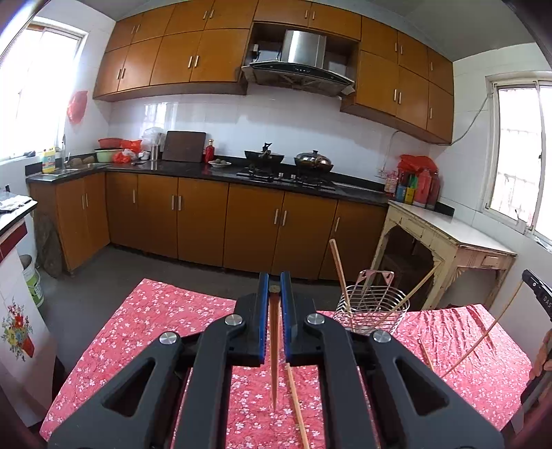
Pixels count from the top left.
How far away from the viewer does the red flowered tablecloth at (166, 311) sit? about 39 cm
How far away from the viewer does pixel (218, 301) sit? about 46 cm
How far away from the viewer does pixel (200, 152) sit? about 177 cm
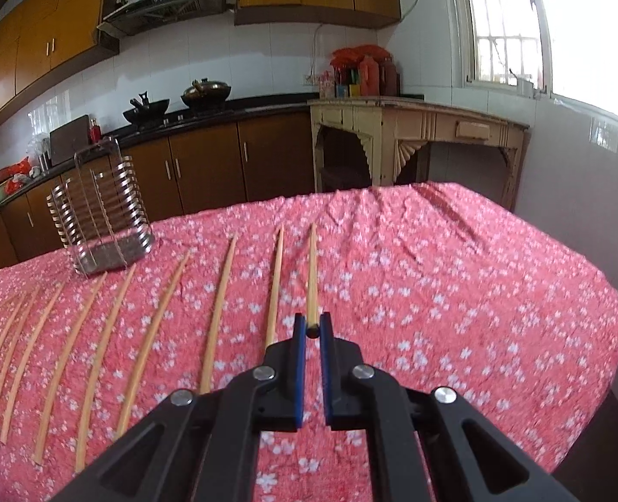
How far away from the viewer does pixel (295, 109) sit? about 129 cm
How far away from the viewer does the bench at (464, 302) sit? about 22 cm
How far away from the viewer does pixel (383, 353) sit? about 18 cm
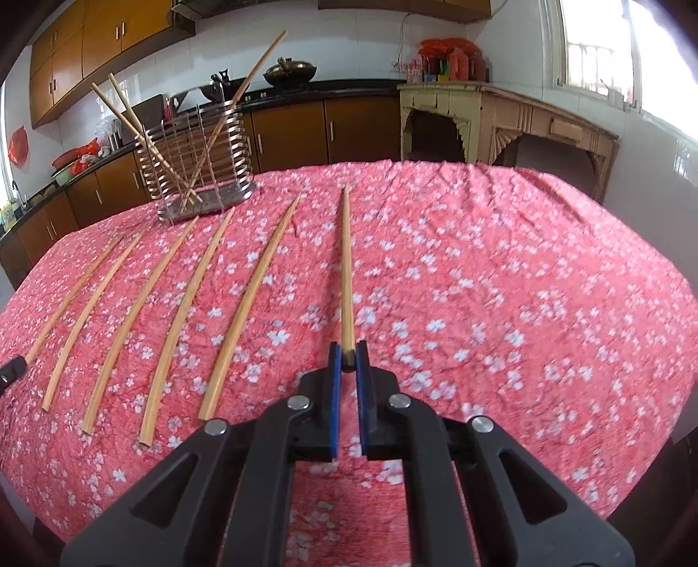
How far away from the viewer does pixel (283, 379) sit? about 13 cm
How far away from the viewer does pixel (309, 119) sit? about 117 cm
How far away from the viewer does pixel (384, 512) sit? about 8 cm
